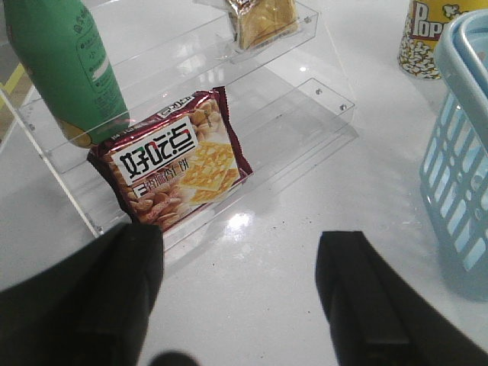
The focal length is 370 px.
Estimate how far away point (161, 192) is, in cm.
36.7
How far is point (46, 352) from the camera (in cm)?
6.6
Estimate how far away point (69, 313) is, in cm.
7.4
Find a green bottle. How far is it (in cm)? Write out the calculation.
Pixel: (55, 40)
Edge pixels: (32, 81), (103, 45)
Size in pixels = sqrt((103 - 32)^2 + (81 - 45)^2) = 80 px
Actual size: about 6.4 cm
Distance from the camera = focal length * actual size / size in pixels = 370 * 6.4 / 80 = 29.6 cm
